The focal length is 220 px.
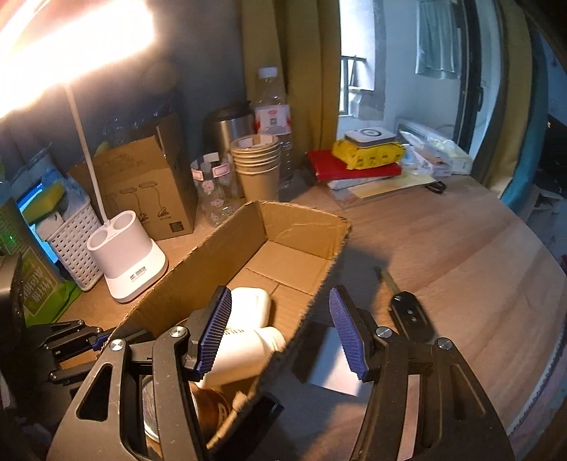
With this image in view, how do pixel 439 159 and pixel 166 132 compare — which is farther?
pixel 439 159

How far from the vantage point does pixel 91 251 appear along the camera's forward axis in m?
0.21

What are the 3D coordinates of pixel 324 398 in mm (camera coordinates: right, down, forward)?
(39, 147, 150)

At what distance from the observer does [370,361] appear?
64mm

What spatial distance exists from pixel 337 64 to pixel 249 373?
0.47 m

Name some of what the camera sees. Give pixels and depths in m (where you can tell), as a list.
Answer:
- key fob (411, 315): 0.182 m
- can (209, 407)

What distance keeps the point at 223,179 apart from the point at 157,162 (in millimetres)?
95

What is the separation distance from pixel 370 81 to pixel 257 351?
7.742 feet

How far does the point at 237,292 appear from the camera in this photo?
0.22 metres

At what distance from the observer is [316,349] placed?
0.616 feet

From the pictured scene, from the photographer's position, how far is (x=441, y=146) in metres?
0.41

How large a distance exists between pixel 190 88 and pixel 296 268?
32.7 centimetres

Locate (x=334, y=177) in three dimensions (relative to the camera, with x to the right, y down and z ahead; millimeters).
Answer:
(96, -97, 374)

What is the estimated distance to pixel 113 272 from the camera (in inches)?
9.62

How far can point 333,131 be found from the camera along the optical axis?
42.2cm

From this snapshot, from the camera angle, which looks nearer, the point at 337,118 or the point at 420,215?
the point at 420,215

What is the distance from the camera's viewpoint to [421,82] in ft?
4.52

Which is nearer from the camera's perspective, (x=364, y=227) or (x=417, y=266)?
(x=417, y=266)
